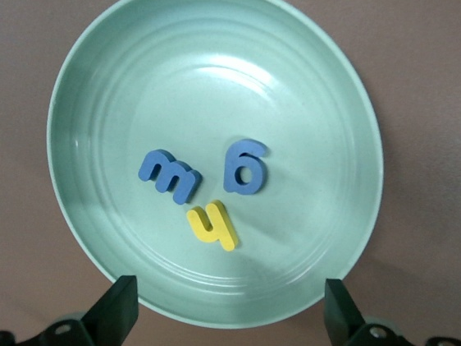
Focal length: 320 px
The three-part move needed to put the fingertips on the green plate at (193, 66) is 0.024 metres to the left, 0.123 metres up and 0.035 metres forward.
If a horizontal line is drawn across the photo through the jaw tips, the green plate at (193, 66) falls above it.
